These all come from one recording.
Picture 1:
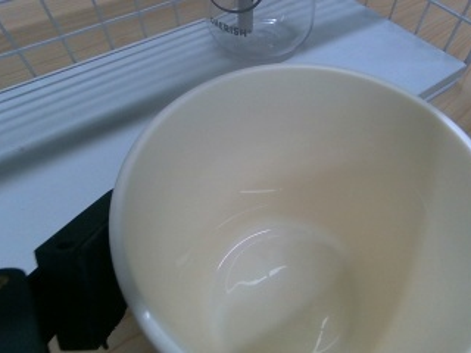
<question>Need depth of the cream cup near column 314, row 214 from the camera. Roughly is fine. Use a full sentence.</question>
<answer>The estimated depth of the cream cup near column 314, row 214 from the camera is 124 millimetres.</answer>
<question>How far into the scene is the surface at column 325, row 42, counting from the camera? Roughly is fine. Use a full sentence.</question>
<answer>The estimated depth of the surface at column 325, row 42 from the camera is 221 millimetres.</answer>
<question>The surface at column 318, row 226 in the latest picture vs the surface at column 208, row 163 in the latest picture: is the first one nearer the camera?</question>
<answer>No.</answer>
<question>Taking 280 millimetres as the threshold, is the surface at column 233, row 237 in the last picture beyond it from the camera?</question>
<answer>No.</answer>
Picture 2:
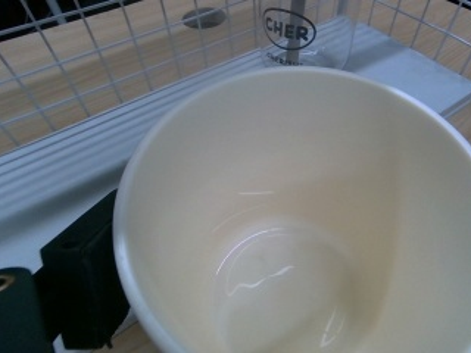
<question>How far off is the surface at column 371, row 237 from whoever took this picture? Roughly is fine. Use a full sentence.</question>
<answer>The distance between the lens and the surface at column 371, row 237 is 105 millimetres.</answer>
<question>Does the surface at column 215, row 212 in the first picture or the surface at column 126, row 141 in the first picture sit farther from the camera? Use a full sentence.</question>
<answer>Between the surface at column 215, row 212 in the first picture and the surface at column 126, row 141 in the first picture, the one lying at greater depth is the surface at column 126, row 141 in the first picture.</answer>
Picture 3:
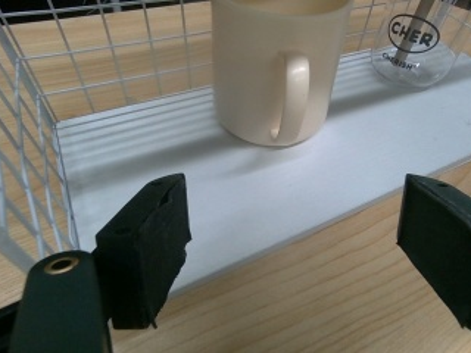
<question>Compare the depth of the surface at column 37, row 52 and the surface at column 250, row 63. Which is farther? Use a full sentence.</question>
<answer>Comparing the surface at column 250, row 63 and the surface at column 37, row 52, the more distant object is the surface at column 37, row 52.</answer>
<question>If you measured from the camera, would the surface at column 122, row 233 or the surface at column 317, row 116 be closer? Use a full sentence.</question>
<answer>For the surface at column 122, row 233 versus the surface at column 317, row 116, closer to the camera is the surface at column 122, row 233.</answer>
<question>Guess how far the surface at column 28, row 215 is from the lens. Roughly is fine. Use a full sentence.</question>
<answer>From where the picture was taken, the surface at column 28, row 215 is about 204 millimetres away.</answer>
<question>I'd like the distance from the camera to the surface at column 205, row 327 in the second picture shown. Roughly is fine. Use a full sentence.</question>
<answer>Measured from the camera, the surface at column 205, row 327 in the second picture shown is 102 millimetres away.</answer>
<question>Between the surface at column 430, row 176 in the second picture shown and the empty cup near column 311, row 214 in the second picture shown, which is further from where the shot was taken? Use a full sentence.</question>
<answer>Of the empty cup near column 311, row 214 in the second picture shown and the surface at column 430, row 176 in the second picture shown, the more distant from the viewpoint is the empty cup near column 311, row 214 in the second picture shown.</answer>
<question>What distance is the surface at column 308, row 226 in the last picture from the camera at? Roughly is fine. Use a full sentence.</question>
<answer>The surface at column 308, row 226 in the last picture is at a depth of 184 millimetres.</answer>
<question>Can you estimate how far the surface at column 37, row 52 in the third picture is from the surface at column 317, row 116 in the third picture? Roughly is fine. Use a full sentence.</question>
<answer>The surface at column 317, row 116 in the third picture and the surface at column 37, row 52 in the third picture are 281 millimetres apart.</answer>
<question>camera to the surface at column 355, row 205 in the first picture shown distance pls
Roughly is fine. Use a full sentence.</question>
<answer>The distance between the lens and the surface at column 355, row 205 in the first picture shown is 107 millimetres.</answer>
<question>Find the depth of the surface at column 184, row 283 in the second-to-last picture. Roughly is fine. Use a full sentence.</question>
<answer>From where the picture was taken, the surface at column 184, row 283 in the second-to-last picture is about 97 millimetres away.</answer>
